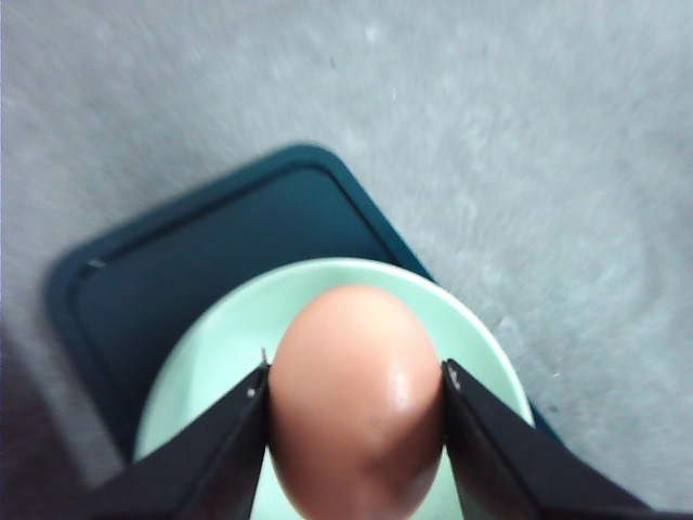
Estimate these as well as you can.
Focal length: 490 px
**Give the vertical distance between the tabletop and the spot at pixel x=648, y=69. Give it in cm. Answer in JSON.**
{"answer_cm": 0.0}

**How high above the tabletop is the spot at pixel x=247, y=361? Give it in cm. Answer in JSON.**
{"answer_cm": 3.1}

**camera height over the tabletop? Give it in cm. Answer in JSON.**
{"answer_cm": 24.2}

